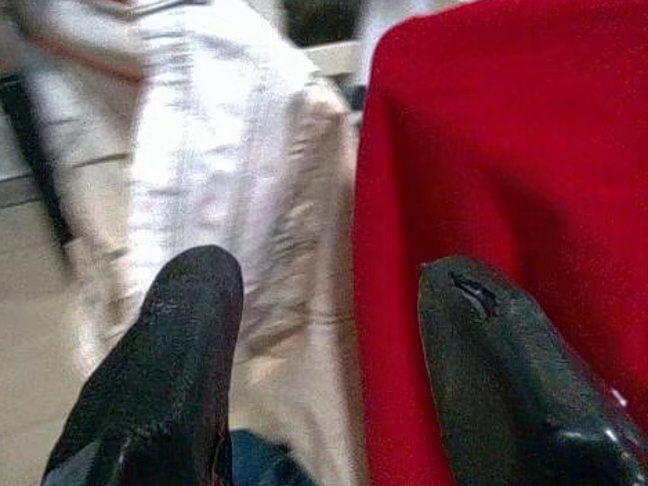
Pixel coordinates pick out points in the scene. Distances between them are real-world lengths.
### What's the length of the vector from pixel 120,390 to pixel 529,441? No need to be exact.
It's about 0.05 metres.

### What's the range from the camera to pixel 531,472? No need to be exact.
The depth is 0.06 metres.

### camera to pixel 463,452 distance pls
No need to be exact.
Estimated at 0.08 metres.

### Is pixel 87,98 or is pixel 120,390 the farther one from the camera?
The more distant is pixel 87,98.

